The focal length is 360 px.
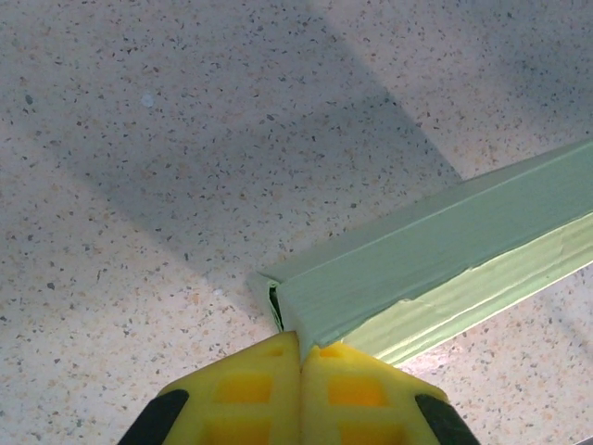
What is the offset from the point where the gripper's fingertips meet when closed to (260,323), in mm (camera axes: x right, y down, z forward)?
(-22, 24, 116)

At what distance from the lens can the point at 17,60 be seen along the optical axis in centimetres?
20.2

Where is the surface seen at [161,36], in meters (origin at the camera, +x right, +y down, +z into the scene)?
(-0.081, -0.112, 0.216)

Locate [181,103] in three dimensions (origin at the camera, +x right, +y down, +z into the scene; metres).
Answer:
(-0.069, -0.071, 0.214)

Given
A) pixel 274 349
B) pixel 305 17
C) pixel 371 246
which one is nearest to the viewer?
pixel 274 349

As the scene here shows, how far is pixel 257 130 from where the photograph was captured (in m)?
0.219

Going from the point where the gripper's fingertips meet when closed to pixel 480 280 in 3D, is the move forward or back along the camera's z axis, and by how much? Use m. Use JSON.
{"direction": "forward", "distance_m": 0.020}

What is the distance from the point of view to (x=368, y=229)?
0.219m

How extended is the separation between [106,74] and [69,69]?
2.0 cm

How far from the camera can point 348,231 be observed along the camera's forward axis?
0.222 metres

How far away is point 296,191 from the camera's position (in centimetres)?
21.9

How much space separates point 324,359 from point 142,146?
179 millimetres

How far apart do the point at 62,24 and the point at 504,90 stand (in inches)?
11.20

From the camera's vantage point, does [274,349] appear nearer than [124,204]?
Yes

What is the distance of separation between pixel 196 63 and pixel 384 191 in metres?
0.139

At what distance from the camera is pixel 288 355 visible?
0.254 feet

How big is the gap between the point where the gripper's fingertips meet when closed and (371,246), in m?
0.038

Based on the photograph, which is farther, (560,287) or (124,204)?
(560,287)

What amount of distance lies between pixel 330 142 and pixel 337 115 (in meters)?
0.018

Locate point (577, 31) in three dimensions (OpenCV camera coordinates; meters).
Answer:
(0.205, -0.139, 0.261)

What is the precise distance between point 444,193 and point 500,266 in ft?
0.406

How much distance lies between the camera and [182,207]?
0.684 feet

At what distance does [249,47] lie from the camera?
223 mm

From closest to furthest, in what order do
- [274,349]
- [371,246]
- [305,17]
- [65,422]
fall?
1. [274,349]
2. [371,246]
3. [65,422]
4. [305,17]

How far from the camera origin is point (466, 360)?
0.225 m

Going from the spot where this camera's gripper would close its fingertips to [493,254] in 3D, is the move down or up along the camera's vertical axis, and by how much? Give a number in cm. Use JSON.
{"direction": "up", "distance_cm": 2.5}
